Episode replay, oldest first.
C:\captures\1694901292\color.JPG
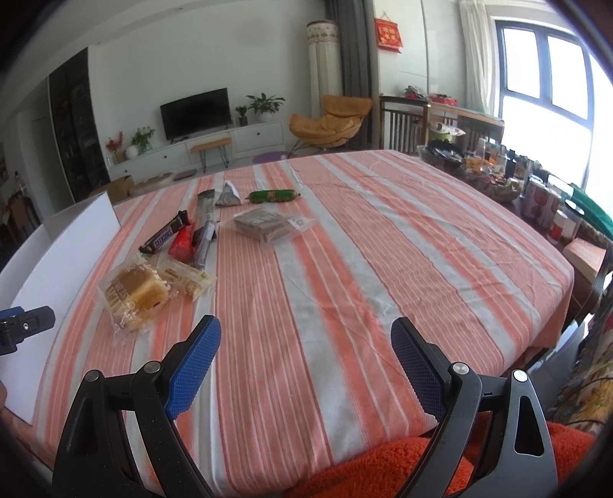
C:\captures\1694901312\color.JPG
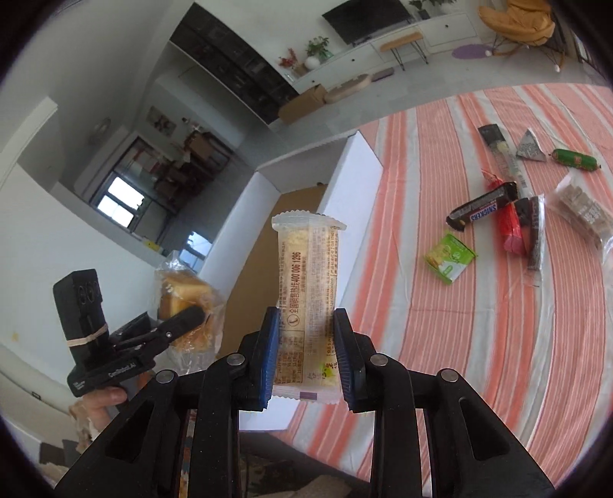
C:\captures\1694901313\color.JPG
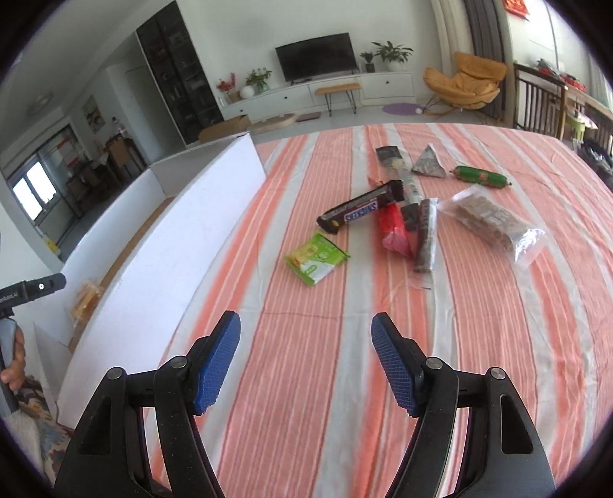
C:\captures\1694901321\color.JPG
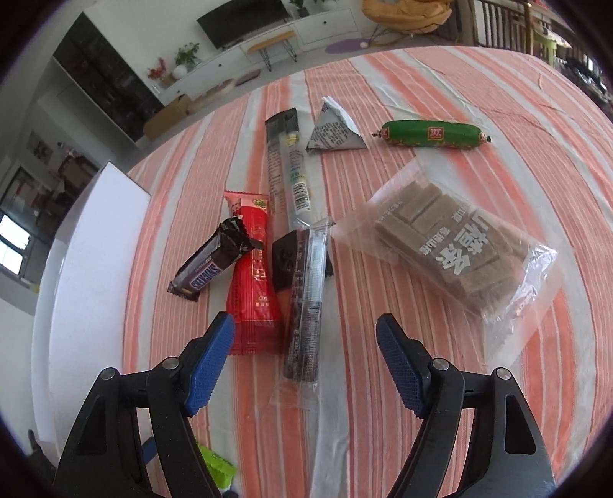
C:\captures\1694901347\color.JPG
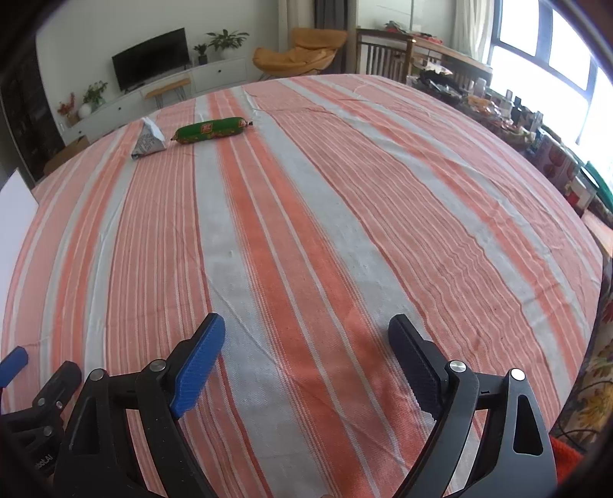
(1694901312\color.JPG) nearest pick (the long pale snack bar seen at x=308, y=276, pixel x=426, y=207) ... the long pale snack bar seen at x=308, y=276
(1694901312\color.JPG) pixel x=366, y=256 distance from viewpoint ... 0.353 m
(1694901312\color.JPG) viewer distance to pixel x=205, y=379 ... 0.067 m
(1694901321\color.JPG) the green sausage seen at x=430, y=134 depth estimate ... 0.153 m
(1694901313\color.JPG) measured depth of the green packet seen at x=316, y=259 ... 0.258 m
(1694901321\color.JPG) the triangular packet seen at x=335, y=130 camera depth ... 0.183 m
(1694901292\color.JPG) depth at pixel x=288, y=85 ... 2.475 m
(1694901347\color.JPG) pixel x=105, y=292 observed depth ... 0.131 m
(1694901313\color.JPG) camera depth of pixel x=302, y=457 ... 0.134 m
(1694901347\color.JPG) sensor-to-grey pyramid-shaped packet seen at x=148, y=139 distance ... 0.235 m
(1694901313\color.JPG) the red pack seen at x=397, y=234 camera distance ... 0.239 m
